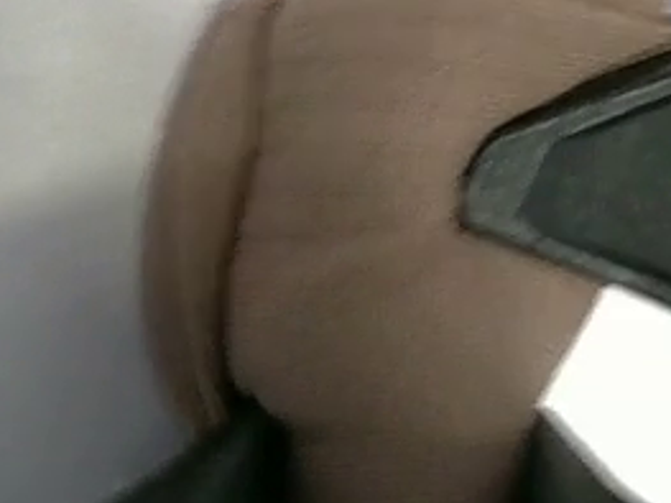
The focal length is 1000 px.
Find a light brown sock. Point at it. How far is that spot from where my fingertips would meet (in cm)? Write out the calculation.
Where the fingertips would meet: pixel (395, 424), depth ~ 14.9 cm
Light brown sock: pixel (317, 284), depth ~ 13.0 cm
Forward = object depth - fingertip depth = 13.0 - 14.9 = -1.9 cm
Right of the fingertips ~ -0.9 cm
Down from the fingertips ~ -2.0 cm
Total distance = sqrt(forward**2 + right**2 + down**2) = sqrt((-1.9)**2 + (-0.9)**2 + (-2.0)**2) = 2.9 cm
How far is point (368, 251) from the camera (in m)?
0.130
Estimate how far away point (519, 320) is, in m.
0.139
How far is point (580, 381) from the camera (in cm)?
24.6
